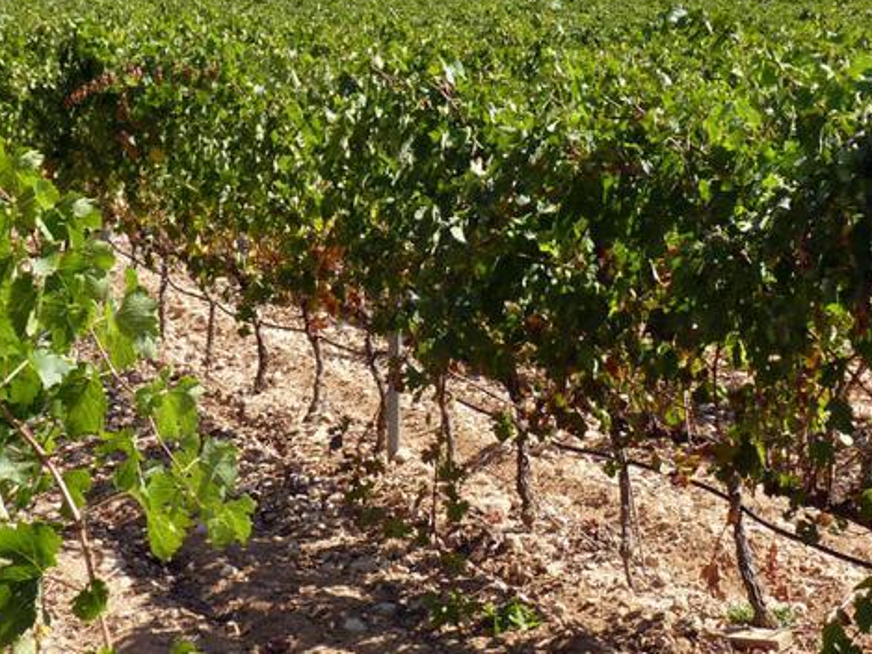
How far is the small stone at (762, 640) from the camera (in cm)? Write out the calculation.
Edges: (724, 638), (791, 641)
Physical size ≈ 24.2 cm
Size in the image = √((791 − 724)² + (641 − 638)²) = 67 px
Focal length ≈ 1350 px
Depth = focal length × physical size / size in the image = 1350 × 24.2 / 67 = 487.6 cm
